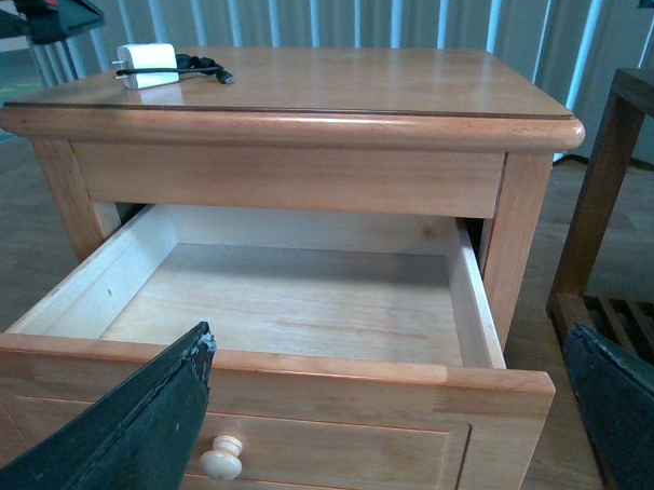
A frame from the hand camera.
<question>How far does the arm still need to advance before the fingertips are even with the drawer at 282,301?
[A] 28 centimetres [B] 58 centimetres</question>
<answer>[A] 28 centimetres</answer>
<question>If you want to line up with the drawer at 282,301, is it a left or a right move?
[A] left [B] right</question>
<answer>[A] left</answer>
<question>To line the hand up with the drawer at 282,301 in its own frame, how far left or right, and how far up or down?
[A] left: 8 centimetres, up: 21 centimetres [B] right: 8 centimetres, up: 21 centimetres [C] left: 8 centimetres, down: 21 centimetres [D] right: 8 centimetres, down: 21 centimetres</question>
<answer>[C] left: 8 centimetres, down: 21 centimetres</answer>
